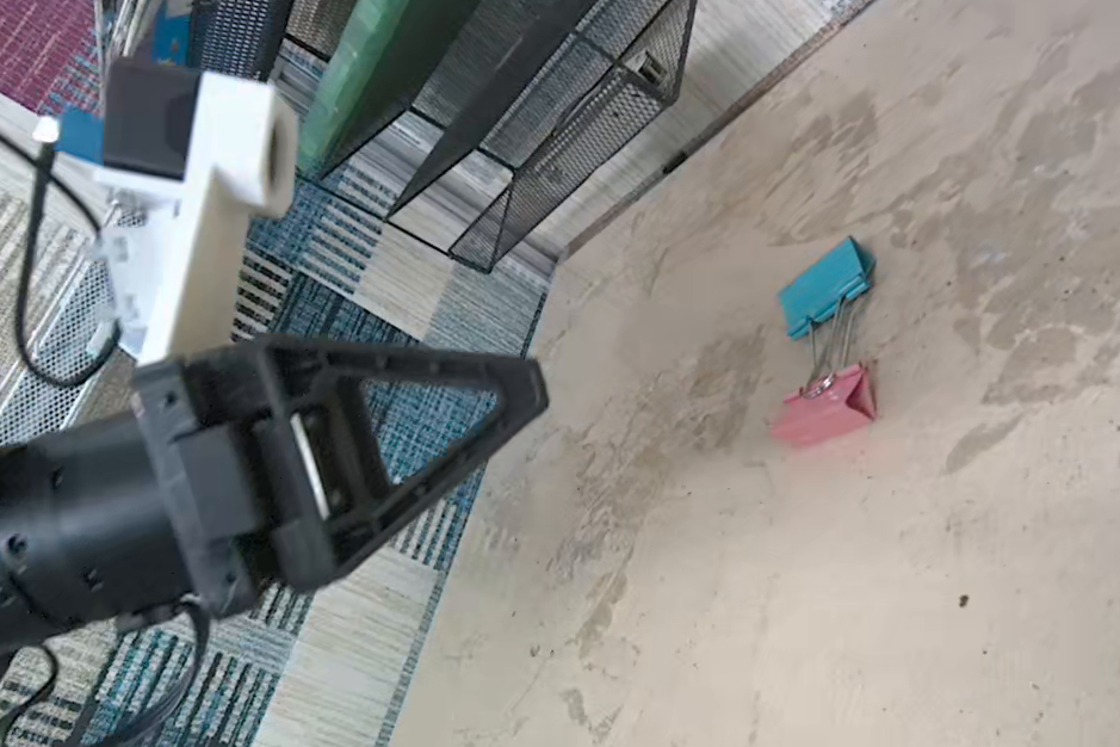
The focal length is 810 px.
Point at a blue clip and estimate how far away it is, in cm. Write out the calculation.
Position in the image: (834, 279)
Opposite edges: (785, 317), (870, 255)
Size in the image = √((870 - 785)² + (317 - 255)²) = 105 px
Actual size ≈ 5.3 cm
Distance from the camera = focal length × actual size / size in the image = 810 × 5.3 / 105 = 40.9 cm
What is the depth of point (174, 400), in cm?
22.3
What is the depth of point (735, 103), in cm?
68.9
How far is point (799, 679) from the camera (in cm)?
34.6
